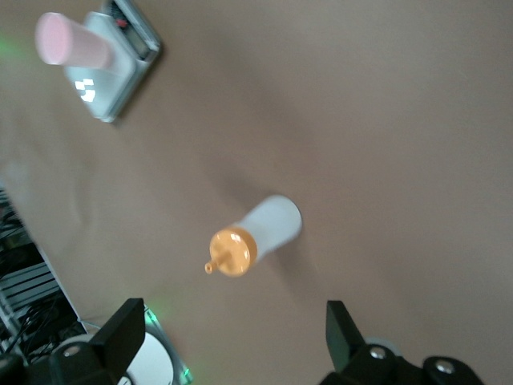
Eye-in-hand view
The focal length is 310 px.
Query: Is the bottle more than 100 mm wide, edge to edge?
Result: No
